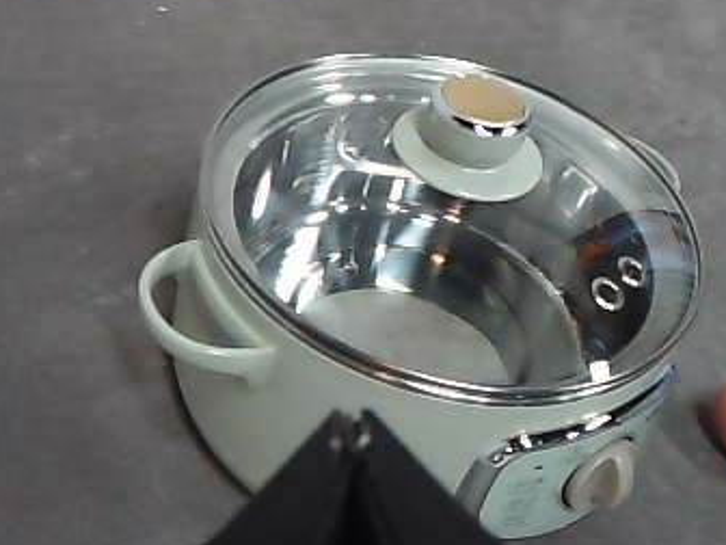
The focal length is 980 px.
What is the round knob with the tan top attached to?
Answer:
The knob is on top of the clear lid.
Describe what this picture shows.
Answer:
A pale green electric cooker with a clear lid and a control dial sits on a grey surface, with the dark tips of a gripper in front of it.
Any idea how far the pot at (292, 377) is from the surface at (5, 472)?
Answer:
Around 16.8 centimetres.
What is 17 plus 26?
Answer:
It's 43.
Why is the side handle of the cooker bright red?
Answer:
The side handle isn't red; it is pale green.
